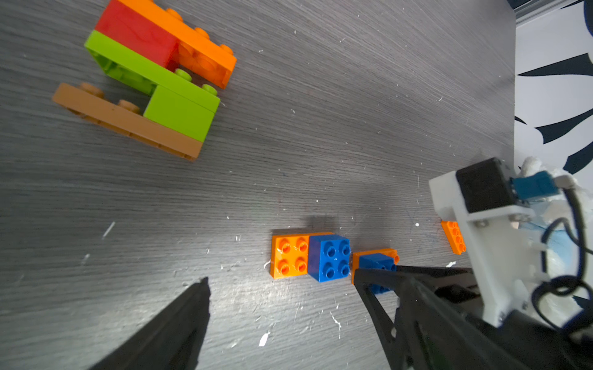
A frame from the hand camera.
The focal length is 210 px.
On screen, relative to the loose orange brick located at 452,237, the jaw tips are lower.
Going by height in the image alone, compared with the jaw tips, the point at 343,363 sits lower.
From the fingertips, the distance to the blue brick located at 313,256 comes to 8.5 cm.
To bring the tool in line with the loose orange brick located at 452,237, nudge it right.
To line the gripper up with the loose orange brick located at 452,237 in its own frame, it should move 23.4 cm right and 13.1 cm down.
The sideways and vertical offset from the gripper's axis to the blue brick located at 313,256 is 1.1 cm right and 4.8 cm down.
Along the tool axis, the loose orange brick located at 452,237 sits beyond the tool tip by 18.3 cm.
